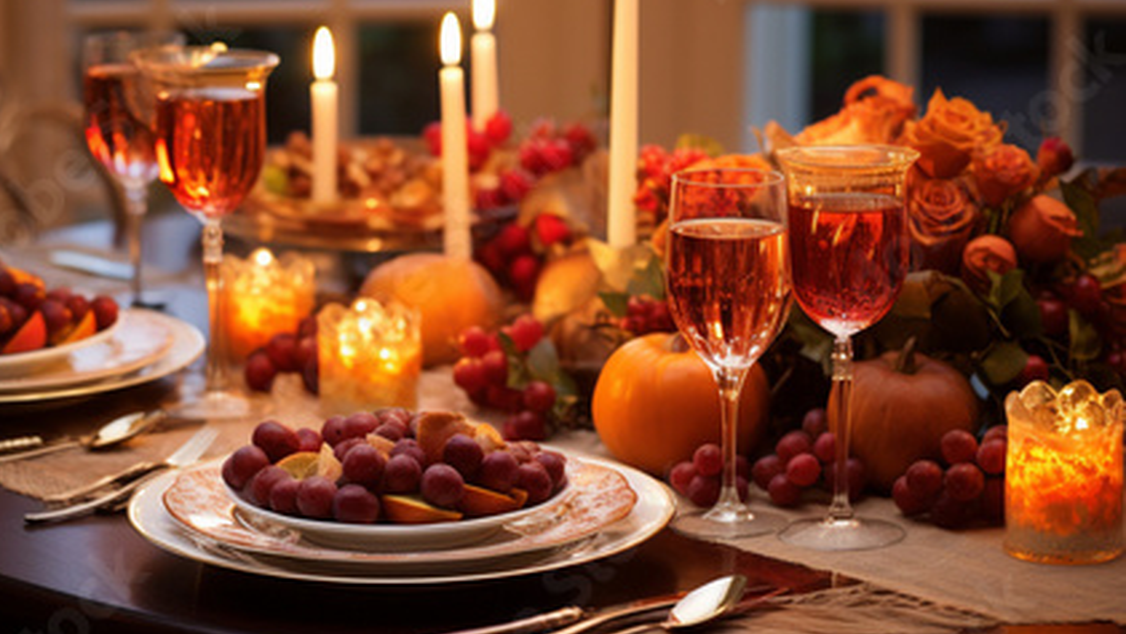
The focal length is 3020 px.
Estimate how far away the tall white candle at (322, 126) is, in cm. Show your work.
Edge pixels: (324, 26), (324, 204)
True size: about 13.0 cm
Apparent size = 204 - 26 = 178 px
Distance = focal length * true size / apparent size = 3020 * 13.0 / 178 = 220.6 cm
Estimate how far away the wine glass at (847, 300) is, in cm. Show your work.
Edge pixels: (847, 146), (847, 550)
True size: about 21.5 cm
Apparent size = 550 - 146 = 404 px
Distance = focal length * true size / apparent size = 3020 * 21.5 / 404 = 160.7 cm
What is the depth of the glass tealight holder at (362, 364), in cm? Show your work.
Edge pixels: (369, 298), (369, 410)
True size: about 7.0 cm
Apparent size = 410 - 298 = 112 px
Distance = focal length * true size / apparent size = 3020 * 7.0 / 112 = 188.8 cm
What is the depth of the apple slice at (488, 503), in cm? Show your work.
Edge pixels: (460, 499), (525, 506)
True size: about 3.3 cm
Apparent size = sqrt((525 - 460)^2 + (506 - 499)^2) = 65 px
Distance = focal length * true size / apparent size = 3020 * 3.3 / 65 = 153.3 cm
